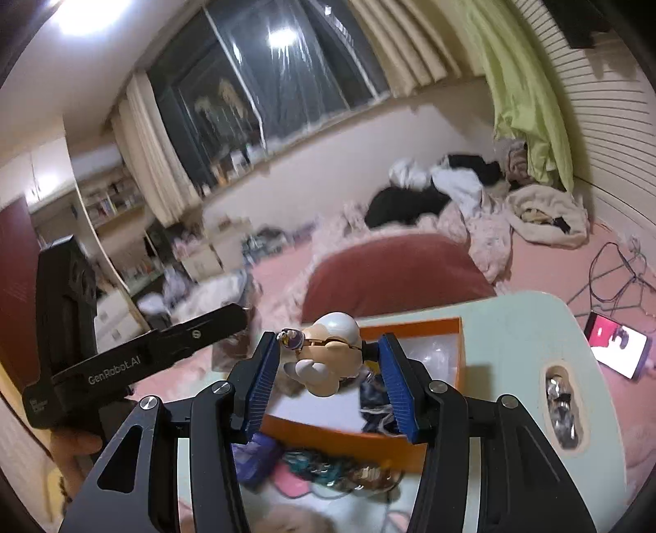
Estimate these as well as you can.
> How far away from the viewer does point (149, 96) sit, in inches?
approx. 52.7 in
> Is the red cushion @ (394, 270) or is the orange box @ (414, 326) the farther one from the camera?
the red cushion
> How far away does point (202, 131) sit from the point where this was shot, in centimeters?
approx. 160.8 cm
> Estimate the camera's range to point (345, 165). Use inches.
approx. 52.7 in
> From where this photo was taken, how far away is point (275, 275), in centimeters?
approx. 125.3 cm
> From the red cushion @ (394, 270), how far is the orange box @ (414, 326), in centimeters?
approx. 17.3 cm
